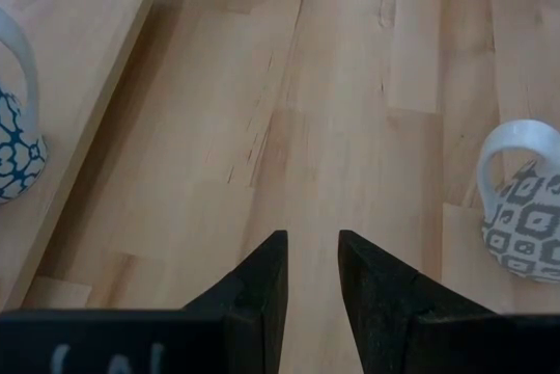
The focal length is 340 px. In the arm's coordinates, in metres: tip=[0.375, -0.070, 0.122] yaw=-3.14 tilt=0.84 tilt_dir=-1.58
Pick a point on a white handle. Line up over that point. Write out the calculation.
White handle: pixel (526, 134)
Where the gripper would land: (302, 307)
Gap right in the image ≈ 0.104 m
Gap up in the image ≈ 0.064 m
Image right, in the arm's axes = (cos(yaw), sin(yaw)) = (cos(-3.14), sin(-3.14)) = (-1.000, -0.002)
Image up, in the arm's axes = (-sin(yaw), cos(yaw)) = (0.002, -1.000)
Move = gap right * image right + gap up * image up = 0.104 * (-1.000, -0.002) + 0.064 * (0.002, -1.000) = (-0.104, -0.064) m
New position = tip + move = (0.375, -0.070) + (-0.104, -0.064) = (0.271, -0.134) m
Length of the move = sqrt((-0.104)^2 + (-0.064)^2) = 0.122 m
Lined up already (within 0.02 m)? 0.122 >= 0.02, so no
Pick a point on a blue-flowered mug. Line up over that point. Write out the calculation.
Blue-flowered mug: pixel (0, 154)
Where the gripper would land: (302, 307)
Gap right in the image ≈ -0.160 m
Gap up in the image ≈ 0.063 m
Image right, in the arm's axes = (cos(yaw), sin(yaw)) = (cos(-3.14), sin(-3.14)) = (-1.000, -0.002)
Image up, in the arm's axes = (-sin(yaw), cos(yaw)) = (0.002, -1.000)
Move = gap right * image right + gap up * image up = -0.160 * (-1.000, -0.002) + 0.063 * (0.002, -1.000) = (0.160, -0.063) m
New position = tip + move = (0.375, -0.070) + (0.160, -0.063) = (0.535, -0.133) m
Length of the move = sqrt(0.160^2 + (-0.063)^2) = 0.172 m
Lined up already (within 0.02 m)? 0.172 >= 0.02, so no
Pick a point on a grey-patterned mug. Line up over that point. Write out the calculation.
Grey-patterned mug: pixel (551, 218)
Where the gripper would land: (302, 307)
Gap right in the image ≈ 0.119 m
Gap up in the image ≈ 0.029 m
Image right, in the arm's axes = (cos(yaw), sin(yaw)) = (cos(-3.14), sin(-3.14)) = (-1.000, -0.002)
Image up, in the arm's axes = (-sin(yaw), cos(yaw)) = (0.002, -1.000)
Move = gap right * image right + gap up * image up = 0.119 * (-1.000, -0.002) + 0.029 * (0.002, -1.000) = (-0.119, -0.029) m
New position = tip + move = (0.375, -0.070) + (-0.119, -0.029) = (0.256, -0.099) m
Length of the move = sqrt((-0.119)^2 + (-0.029)^2) = 0.122 m
Lined up already (within 0.02 m)? 0.122 >= 0.02, so no
